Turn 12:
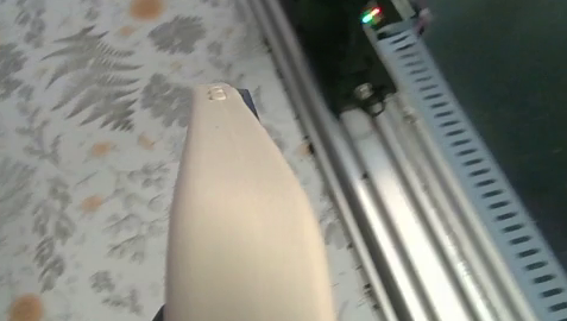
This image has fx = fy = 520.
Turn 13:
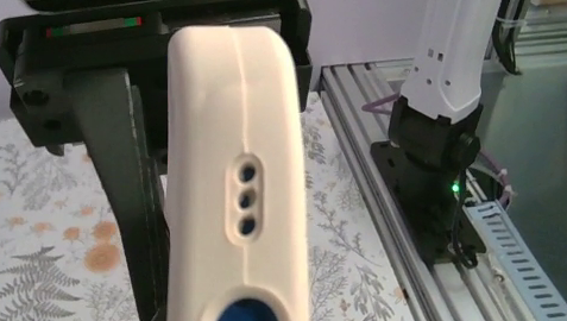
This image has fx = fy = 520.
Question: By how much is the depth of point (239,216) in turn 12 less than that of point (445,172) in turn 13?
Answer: 51.6 centimetres

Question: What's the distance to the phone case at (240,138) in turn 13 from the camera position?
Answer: 6.2 centimetres

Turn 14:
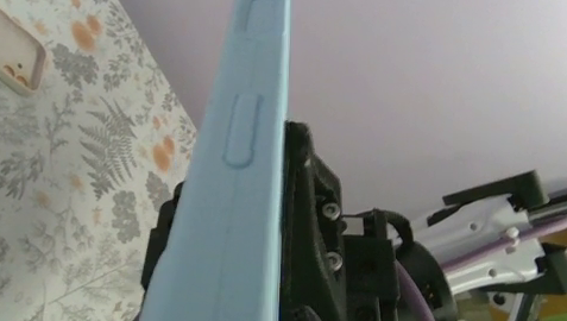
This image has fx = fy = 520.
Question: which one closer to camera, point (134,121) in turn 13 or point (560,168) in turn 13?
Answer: Point (134,121) in turn 13

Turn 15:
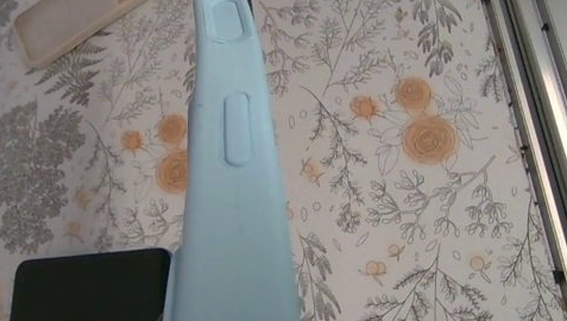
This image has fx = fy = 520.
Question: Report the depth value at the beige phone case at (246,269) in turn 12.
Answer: 6.5 centimetres

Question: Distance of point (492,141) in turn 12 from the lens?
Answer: 49.8 centimetres

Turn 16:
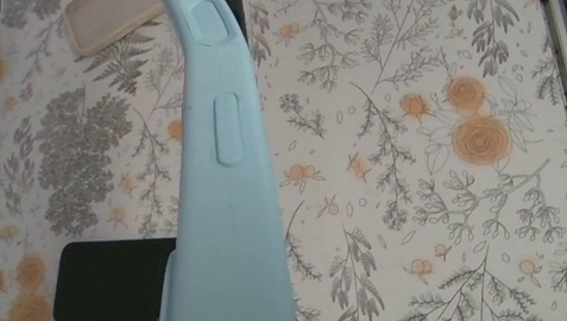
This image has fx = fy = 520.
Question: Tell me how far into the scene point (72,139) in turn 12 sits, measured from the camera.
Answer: 47.8 centimetres

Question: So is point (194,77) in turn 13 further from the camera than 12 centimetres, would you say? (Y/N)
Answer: N

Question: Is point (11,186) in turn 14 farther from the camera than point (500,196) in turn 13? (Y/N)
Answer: N

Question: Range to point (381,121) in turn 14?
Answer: 89.6 centimetres

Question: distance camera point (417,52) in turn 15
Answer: 43.5 centimetres

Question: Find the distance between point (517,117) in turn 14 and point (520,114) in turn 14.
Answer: 0.7 centimetres

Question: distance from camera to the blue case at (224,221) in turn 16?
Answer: 6.6 centimetres

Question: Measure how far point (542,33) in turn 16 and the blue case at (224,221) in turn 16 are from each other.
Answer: 43.2 centimetres

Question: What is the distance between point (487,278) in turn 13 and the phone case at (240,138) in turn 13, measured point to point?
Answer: 56.8 centimetres

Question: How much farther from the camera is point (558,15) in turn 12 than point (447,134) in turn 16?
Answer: 16.7 centimetres

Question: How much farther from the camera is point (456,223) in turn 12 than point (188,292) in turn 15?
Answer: 38.8 centimetres

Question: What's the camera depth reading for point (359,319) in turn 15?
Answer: 37.4 centimetres

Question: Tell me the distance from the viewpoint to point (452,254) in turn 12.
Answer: 44.1 centimetres

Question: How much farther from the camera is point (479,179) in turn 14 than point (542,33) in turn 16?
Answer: 51.3 centimetres

